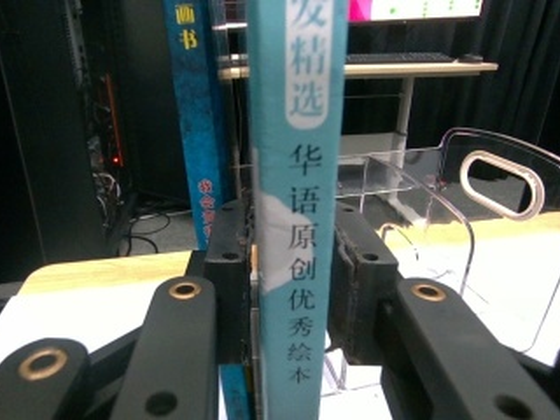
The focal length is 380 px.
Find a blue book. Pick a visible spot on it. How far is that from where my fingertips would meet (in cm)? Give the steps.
Where the fingertips would meet: pixel (279, 235), depth ≈ 11.4 cm
Blue book: pixel (296, 28), depth ≈ 5.3 cm
Forward = object depth - fingertip depth = 5.3 - 11.4 = -6.1 cm
Right of the fingertips ≈ -0.3 cm
Down from the fingertips ≈ -3.3 cm
Total distance = sqrt(forward^2 + right^2 + down^2) = sqrt((-6.1)^2 + (-0.3)^2 + (-3.3)^2) = 6.9 cm
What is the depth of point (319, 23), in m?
0.053
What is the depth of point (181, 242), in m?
1.697
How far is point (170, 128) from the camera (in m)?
1.678
